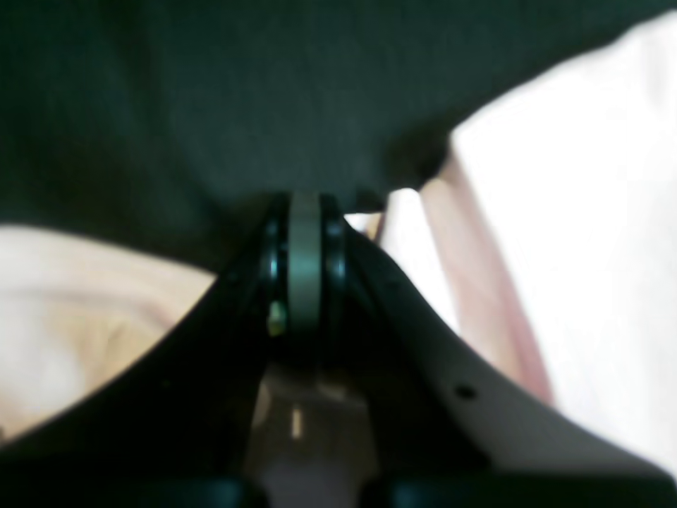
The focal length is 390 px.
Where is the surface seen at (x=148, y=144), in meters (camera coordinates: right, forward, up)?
(-0.060, 0.117, 0.034)

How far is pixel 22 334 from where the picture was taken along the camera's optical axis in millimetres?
123

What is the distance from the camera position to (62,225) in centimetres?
12.0

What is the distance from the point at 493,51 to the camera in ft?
0.386

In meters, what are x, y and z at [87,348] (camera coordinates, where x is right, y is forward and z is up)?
(-0.085, 0.124, -0.032)

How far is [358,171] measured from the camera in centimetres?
12.2

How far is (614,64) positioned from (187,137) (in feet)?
0.421

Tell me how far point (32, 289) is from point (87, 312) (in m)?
0.020

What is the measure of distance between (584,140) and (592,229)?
2.7 centimetres

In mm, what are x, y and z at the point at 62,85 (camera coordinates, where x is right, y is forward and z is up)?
(-85, 113, 52)

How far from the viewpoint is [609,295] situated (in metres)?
0.127

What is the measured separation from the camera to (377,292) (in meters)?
0.080

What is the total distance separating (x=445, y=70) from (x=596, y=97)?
0.147 ft

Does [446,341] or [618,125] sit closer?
[446,341]

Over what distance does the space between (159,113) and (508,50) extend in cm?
10.7

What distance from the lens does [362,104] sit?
0.118 metres

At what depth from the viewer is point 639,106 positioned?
120 mm

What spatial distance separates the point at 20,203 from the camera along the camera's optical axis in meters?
0.118

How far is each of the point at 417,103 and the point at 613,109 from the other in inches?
2.27

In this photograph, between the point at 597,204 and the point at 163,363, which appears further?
the point at 597,204

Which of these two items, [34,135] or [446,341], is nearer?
[446,341]
